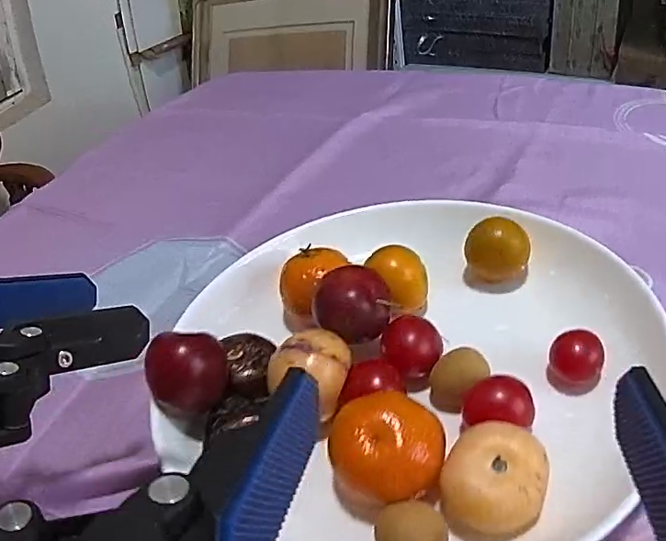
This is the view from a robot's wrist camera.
<question>What's nearer the camera in this picture, the point at x=357, y=183 or the point at x=336, y=313?</question>
<answer>point at x=336, y=313</answer>
<question>From where this photo was taken, how far away is the point at x=41, y=452 (cm)? Digits only.</question>
<answer>29.2</answer>
<question>Distance of the point at x=41, y=452 relative to the point at x=645, y=397 (cm)? Digits only.</question>
<answer>32.0</answer>
<question>What's the range from the camera to the point at x=499, y=251 (cm)? Digits only.</question>
<answer>30.8</answer>
<question>Tell me the distance from the viewpoint to the point at x=73, y=39. Report lengths in cm. Digits only.</question>
<answer>132.1</answer>
<question>Measure the point at x=357, y=183 to the point at x=499, y=251, straight line. Report lengths in cm. Digits only.</question>
<answer>19.5</answer>
<question>Depth of the point at x=645, y=397 from the viewer (cm)? Digits only.</question>
<answer>9.1</answer>
